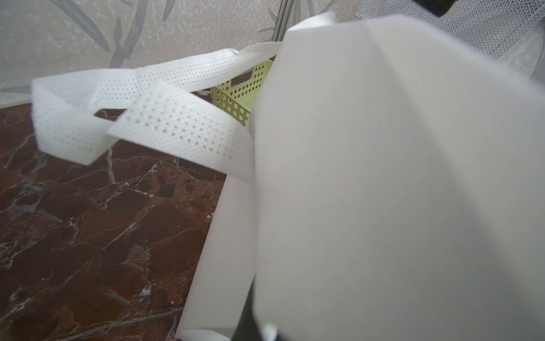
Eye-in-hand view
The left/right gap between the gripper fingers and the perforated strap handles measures 3.3 centimetres to the left.
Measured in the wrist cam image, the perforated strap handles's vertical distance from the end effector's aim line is 7.0 centimetres up.
